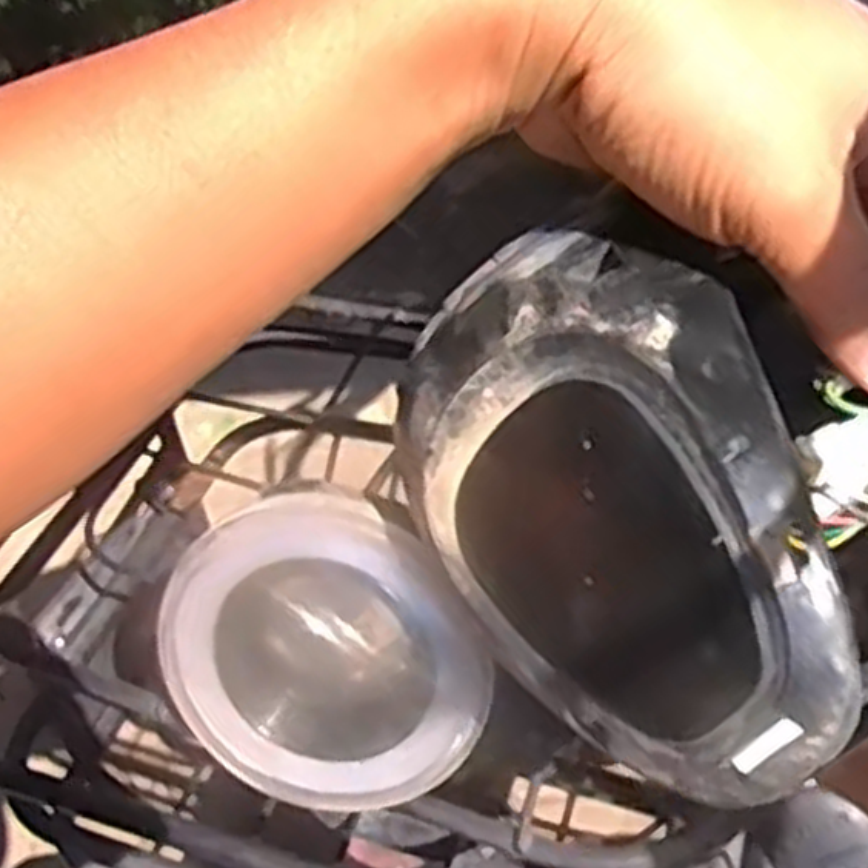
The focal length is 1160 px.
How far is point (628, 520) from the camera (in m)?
0.250
